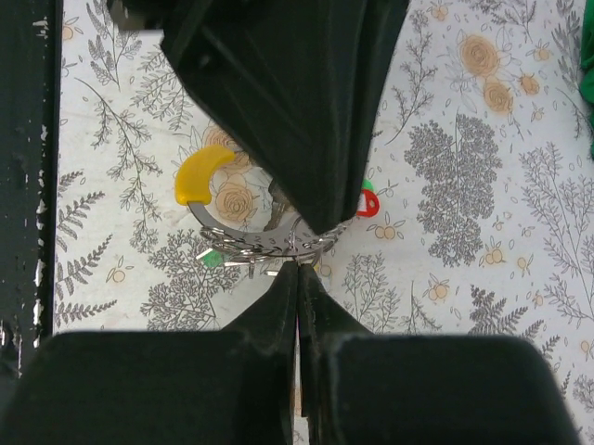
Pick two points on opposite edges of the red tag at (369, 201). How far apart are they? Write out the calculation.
Physical size: about 1.9 cm
Edges: (366, 216), (372, 192)
Size in pixels = sqrt((372 - 366)^2 + (216 - 192)^2) = 25 px
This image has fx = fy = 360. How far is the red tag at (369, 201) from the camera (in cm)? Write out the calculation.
Depth = focal length * physical size / size in pixels = 360 * 1.9 / 25 = 27.4 cm
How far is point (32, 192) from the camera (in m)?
0.230
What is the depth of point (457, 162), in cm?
29.9
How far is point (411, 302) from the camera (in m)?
0.272
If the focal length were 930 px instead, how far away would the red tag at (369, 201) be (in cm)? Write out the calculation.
Depth = focal length * physical size / size in pixels = 930 * 1.9 / 25 = 70.7 cm
